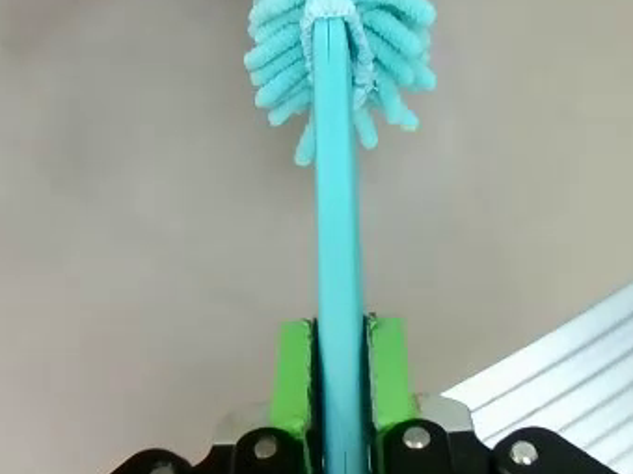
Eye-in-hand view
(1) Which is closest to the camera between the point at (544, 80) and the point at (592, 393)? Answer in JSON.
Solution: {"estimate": "point at (544, 80)"}
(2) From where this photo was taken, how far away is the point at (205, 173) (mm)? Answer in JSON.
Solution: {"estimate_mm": 423}
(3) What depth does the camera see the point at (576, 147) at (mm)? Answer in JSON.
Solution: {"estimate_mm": 434}
